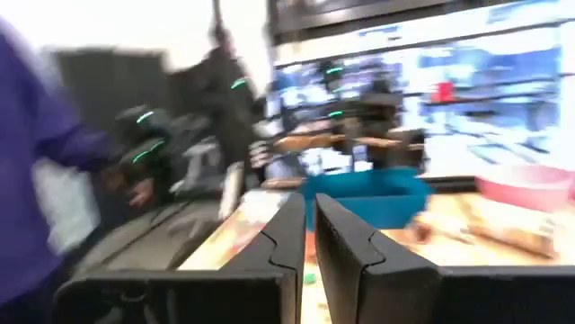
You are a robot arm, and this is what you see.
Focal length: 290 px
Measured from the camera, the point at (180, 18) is 3.00 meters away.
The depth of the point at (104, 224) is 2.22 meters.
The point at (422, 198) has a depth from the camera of 0.51 meters.
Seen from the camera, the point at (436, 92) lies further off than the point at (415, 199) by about 3.16 meters.
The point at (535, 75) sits 3.12 meters from the camera.
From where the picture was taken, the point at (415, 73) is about 3.73 meters away.
